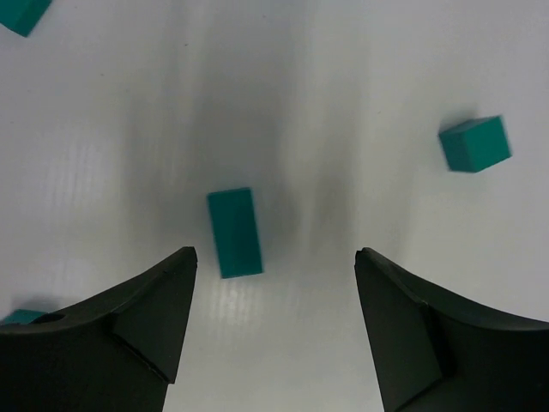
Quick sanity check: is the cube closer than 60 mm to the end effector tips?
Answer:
No.
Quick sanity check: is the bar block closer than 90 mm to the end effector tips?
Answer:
Yes.
